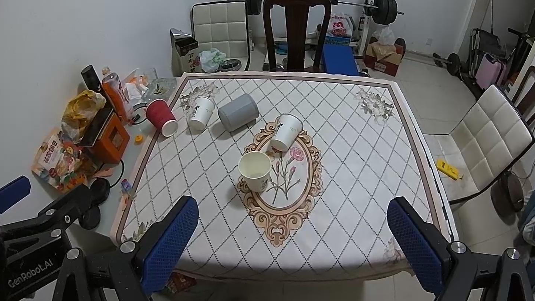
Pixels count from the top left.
(1) Scanning the image left to right, which of the red ribbed paper cup located at (162, 117) or the oval floral medallion would the arm reach last?
Solution: The oval floral medallion.
(2) From the camera's viewpoint, would 'go left of the red ribbed paper cup located at (162, 117)' be a good hint for finding the upright cream paper cup located at (254, 171)?
Solution: No.
